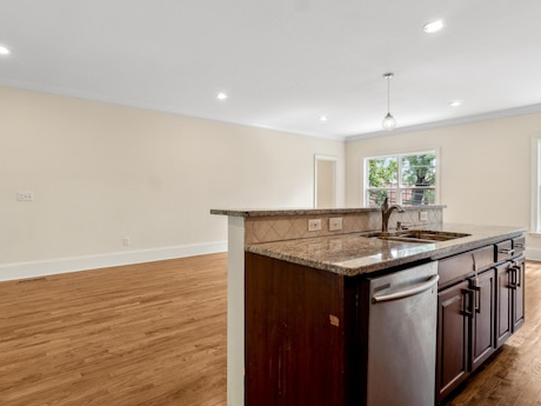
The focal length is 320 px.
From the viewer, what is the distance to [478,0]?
8.11 ft

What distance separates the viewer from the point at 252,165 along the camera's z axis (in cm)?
666

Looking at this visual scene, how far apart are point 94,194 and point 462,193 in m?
6.67

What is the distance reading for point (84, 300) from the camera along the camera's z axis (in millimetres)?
3301

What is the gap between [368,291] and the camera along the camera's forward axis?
1179 millimetres

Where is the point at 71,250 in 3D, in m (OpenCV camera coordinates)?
(-2.91, 0.68, 4.49)

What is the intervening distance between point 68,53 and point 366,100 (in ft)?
13.6

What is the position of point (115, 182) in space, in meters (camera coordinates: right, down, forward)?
(-2.45, -0.32, 4.89)

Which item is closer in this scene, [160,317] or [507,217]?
[160,317]

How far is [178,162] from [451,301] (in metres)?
4.82

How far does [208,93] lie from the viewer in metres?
4.72

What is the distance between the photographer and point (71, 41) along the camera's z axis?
3.04 metres

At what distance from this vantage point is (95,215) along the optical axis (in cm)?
472

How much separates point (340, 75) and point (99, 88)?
3352mm

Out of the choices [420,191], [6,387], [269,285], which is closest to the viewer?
[269,285]

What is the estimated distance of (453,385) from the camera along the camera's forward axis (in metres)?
1.78

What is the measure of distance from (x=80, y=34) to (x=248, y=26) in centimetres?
160

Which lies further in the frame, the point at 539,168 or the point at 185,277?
the point at 539,168

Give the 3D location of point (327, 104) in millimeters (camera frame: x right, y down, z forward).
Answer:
(945, -1668, 5353)

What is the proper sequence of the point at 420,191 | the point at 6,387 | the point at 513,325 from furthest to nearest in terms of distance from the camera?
the point at 420,191 → the point at 513,325 → the point at 6,387

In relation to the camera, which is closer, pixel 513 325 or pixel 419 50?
pixel 513 325

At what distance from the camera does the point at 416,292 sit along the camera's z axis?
1366 millimetres

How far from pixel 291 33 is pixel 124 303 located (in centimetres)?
317
